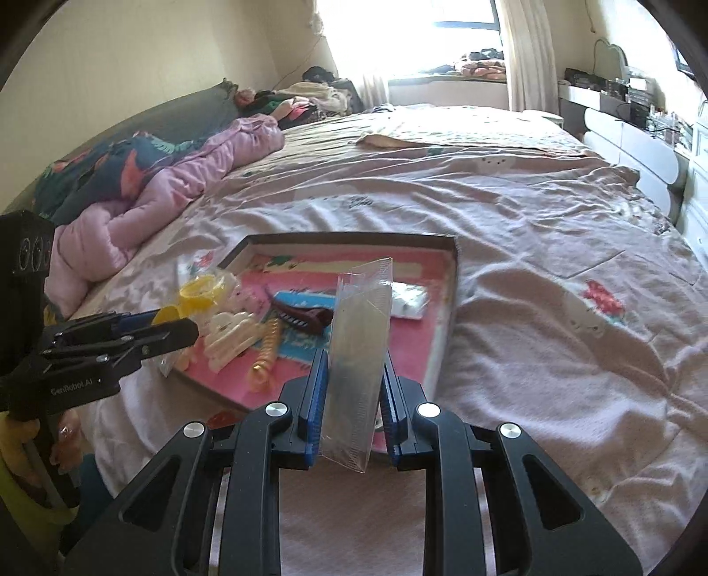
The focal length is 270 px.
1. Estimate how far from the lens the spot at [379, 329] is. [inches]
It's about 4.3 inches away.
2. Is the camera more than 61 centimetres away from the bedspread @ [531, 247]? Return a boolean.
false
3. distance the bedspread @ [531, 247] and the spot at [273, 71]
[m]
It comes to 3.264 metres.
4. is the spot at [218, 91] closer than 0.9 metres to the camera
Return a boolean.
false
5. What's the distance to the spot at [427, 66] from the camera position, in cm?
That's 195.9 centimetres.
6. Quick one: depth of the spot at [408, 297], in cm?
Somewhere near 25.9 centimetres.
